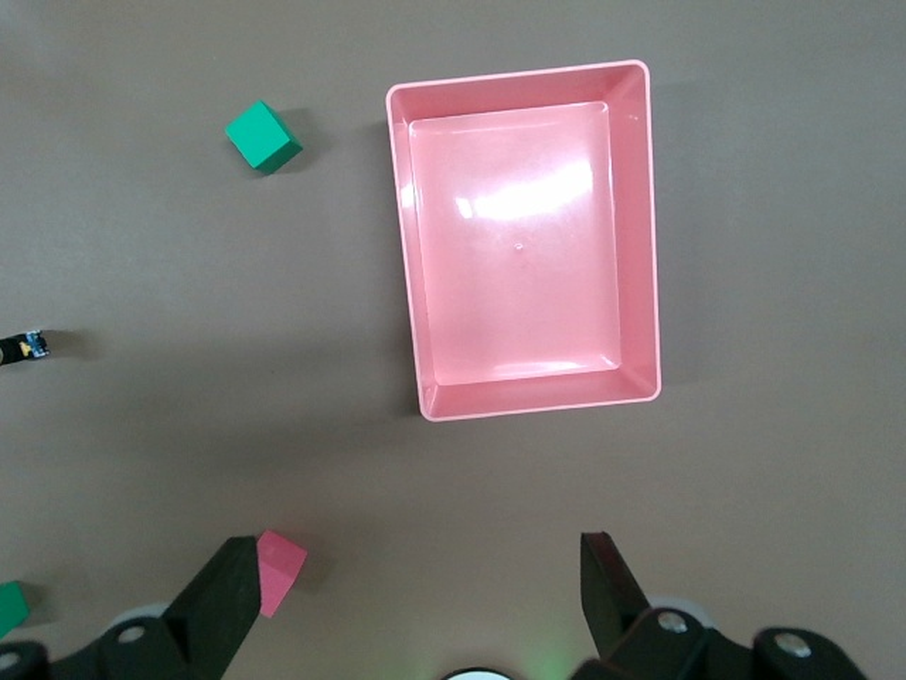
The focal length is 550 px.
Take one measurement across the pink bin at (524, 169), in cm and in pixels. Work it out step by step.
Physical size ≈ 31.9 cm
Edges: (516, 74), (550, 408)
Size in pixels = sqrt((550 - 516)^2 + (408 - 74)^2) = 336 px
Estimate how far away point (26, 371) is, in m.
0.647
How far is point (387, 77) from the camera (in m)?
0.584
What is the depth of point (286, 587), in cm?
62.8
